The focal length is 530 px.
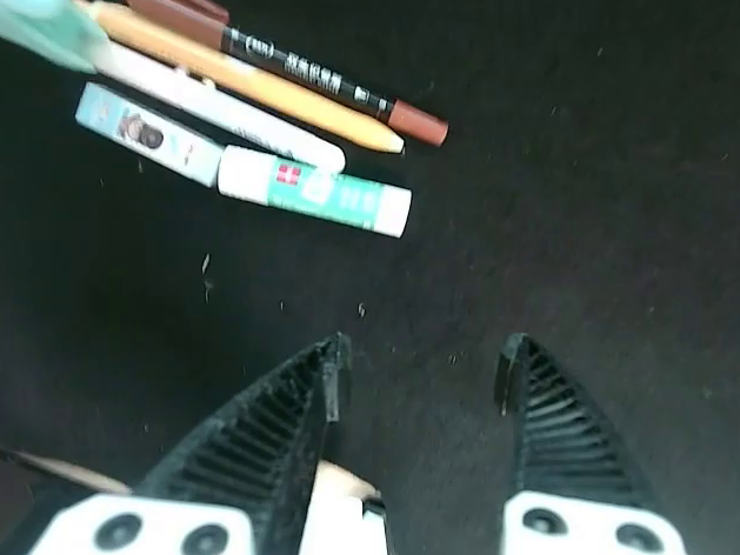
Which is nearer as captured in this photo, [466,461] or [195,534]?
[195,534]

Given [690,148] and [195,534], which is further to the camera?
[690,148]

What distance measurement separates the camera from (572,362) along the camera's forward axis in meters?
0.265

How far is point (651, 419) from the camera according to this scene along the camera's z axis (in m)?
0.273

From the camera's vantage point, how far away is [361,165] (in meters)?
0.242

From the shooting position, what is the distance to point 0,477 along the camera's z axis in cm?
27.1

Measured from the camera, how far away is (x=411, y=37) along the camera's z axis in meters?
0.231

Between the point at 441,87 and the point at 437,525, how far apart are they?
0.222 meters

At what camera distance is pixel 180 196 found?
243 mm

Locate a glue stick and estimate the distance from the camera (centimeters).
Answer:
(314, 189), 22.7 centimeters

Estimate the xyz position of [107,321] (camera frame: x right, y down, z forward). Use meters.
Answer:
(-0.124, 0.021, 0.255)

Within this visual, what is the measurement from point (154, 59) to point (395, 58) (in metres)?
0.103

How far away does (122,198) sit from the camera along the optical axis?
243 mm

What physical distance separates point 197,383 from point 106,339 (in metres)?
0.047

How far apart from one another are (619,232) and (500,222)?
58 mm

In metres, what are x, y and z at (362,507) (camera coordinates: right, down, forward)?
(-0.004, 0.118, 0.274)

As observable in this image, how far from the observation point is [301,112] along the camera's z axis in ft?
0.756
